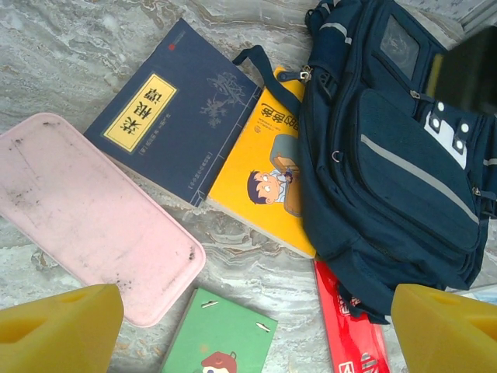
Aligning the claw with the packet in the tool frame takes 10.9 centimetres to the right and 23.1 centimetres down.
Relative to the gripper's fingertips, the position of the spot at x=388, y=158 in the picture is higher.
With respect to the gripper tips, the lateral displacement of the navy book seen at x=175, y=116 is 8.9 centimetres to the left.
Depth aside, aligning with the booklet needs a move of 3.2 centimetres to the left and 17.9 centimetres down.
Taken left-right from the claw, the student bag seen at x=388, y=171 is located 15.7 centimetres to the right.
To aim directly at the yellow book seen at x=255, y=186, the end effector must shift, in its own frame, down.
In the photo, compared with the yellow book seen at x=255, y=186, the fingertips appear lower.
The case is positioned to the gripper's left.
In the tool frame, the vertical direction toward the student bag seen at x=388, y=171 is down.
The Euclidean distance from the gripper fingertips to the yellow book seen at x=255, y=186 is 25.5 centimetres.
